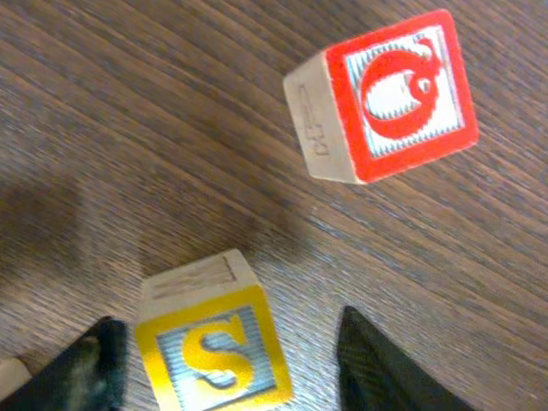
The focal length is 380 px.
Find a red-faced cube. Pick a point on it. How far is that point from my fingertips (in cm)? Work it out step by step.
Where the fingertips would meet: pixel (214, 336), depth ≈ 9.5 cm
Red-faced cube: pixel (377, 94), depth ≈ 8.2 cm
Forward = object depth - fingertip depth = 8.2 - 9.5 = -1.3 cm
Right of the fingertips ≈ 3.6 cm
Down from the fingertips ≈ -5.8 cm
Total distance = √(forward² + right² + down²) = √((-1.3)² + 3.6² + (-5.8)²) = 6.9 cm
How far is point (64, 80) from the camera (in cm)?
10.5
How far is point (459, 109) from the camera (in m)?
0.083
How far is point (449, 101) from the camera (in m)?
0.082
